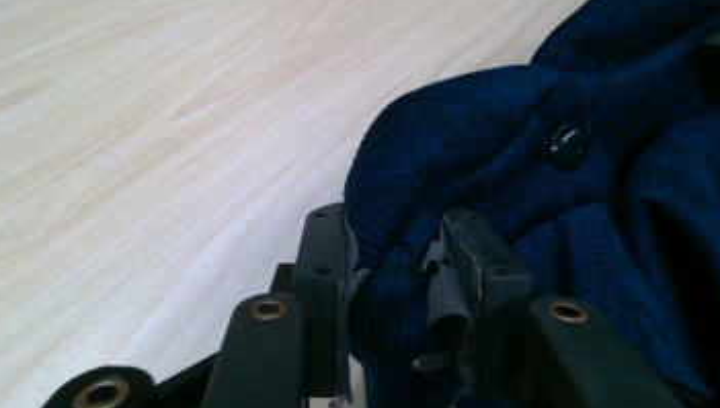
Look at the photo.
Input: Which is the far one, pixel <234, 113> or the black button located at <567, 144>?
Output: pixel <234, 113>
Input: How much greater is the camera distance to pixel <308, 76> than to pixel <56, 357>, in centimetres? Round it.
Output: 7
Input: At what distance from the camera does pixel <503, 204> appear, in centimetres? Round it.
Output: 10
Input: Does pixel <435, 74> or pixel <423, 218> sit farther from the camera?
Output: pixel <435, 74>
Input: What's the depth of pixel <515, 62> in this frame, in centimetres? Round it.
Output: 25
